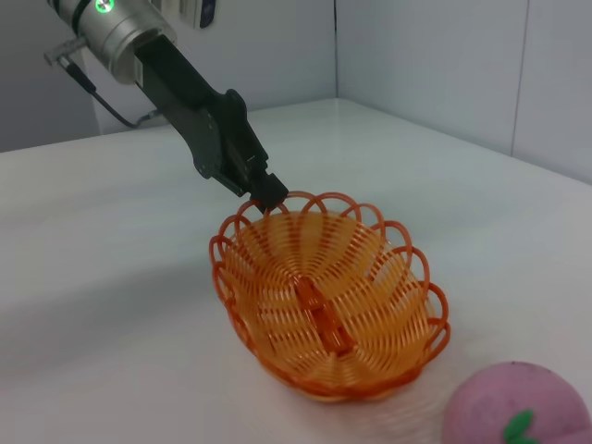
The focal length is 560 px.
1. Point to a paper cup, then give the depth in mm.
I don't see any paper cup in this image.
2. Is pixel (x=491, y=221) out past 210 mm from the camera?
yes
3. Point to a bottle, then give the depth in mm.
This image doesn't seem to have a bottle in it.
4. Point to a wall, then give the depth in mm.
(x=435, y=66), 742 mm
